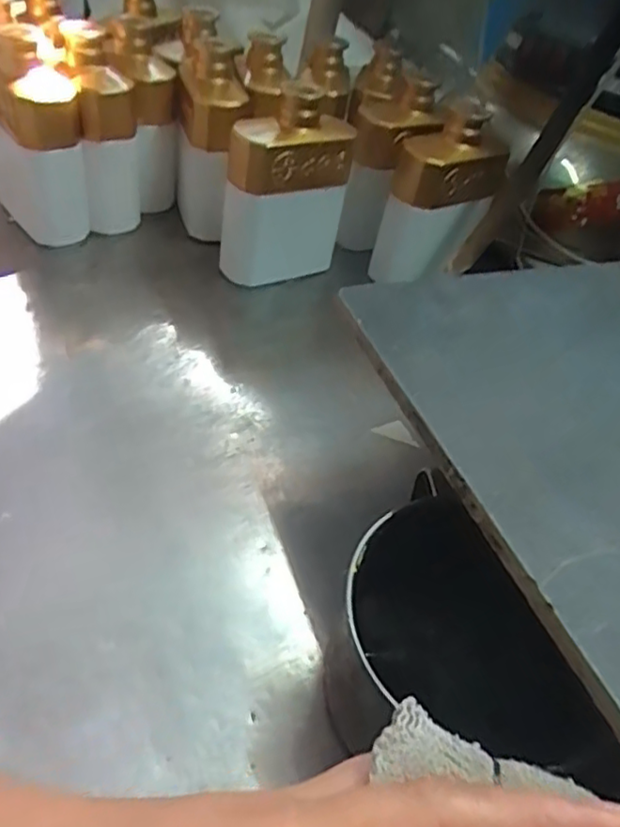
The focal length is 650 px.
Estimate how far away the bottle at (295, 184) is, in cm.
55.0
